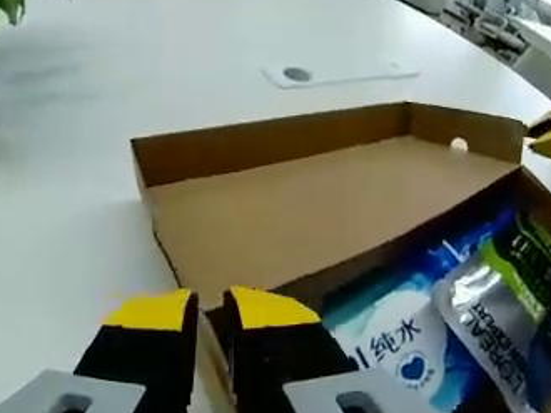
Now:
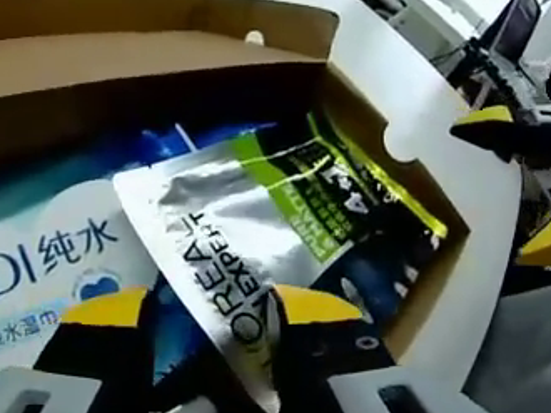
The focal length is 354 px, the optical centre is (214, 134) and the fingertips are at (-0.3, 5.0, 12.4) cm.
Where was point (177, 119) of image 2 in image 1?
[442, 237]
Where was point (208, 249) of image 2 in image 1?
[484, 325]
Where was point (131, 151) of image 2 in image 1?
[415, 265]
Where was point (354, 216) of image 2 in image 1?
[549, 284]
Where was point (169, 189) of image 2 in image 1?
[457, 291]
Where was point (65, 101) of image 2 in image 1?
[380, 249]
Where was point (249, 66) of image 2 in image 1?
[482, 190]
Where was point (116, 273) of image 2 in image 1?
[421, 353]
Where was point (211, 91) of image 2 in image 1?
[458, 212]
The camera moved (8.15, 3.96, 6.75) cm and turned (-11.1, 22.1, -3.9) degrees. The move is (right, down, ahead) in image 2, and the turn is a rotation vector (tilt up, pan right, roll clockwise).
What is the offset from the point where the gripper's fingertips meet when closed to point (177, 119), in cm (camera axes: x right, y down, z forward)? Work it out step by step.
Match in image 1: (442, 237)
Lens distortion: too large to triangulate
Estimated depth ≈ 18.1 cm
Right of the camera = (x − centre x) × depth ÷ focal length = (177 − 214) × 18.1 ÷ 354 = -1.9 cm
Down from the camera = (y − centre y) × depth ÷ focal length = (119 − 134) × 18.1 ÷ 354 = -0.8 cm
From the fingertips = (right, down, depth) − fingertips = (-1.9, -0.8, 18.1) − (-0.3, 5.0, 12.4) = (-1.6, -5.8, 5.7) cm
Between the fingers? no
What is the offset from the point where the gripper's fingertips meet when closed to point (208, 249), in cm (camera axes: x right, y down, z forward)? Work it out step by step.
Match in image 1: (484, 325)
Lens distortion: too large to triangulate
Estimated depth ≈ 13.0 cm
Right of the camera ≈ -0.2 cm
Down from the camera ≈ 4.4 cm
From the fingertips = (right, down, depth) − fingertips = (-0.2, 4.4, 13.0) − (-0.3, 5.0, 12.4) = (0.1, -0.6, 0.6) cm
Between the fingers? maybe
